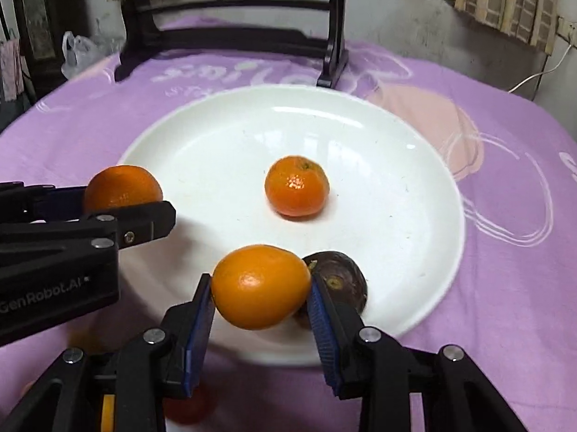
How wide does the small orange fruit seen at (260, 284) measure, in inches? The small orange fruit seen at (260, 284): about 1.4 inches.
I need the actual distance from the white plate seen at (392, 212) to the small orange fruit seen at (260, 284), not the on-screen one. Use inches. It comes to 5.6 inches.
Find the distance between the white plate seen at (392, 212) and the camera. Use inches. It's roughly 7.8 inches from the lens.
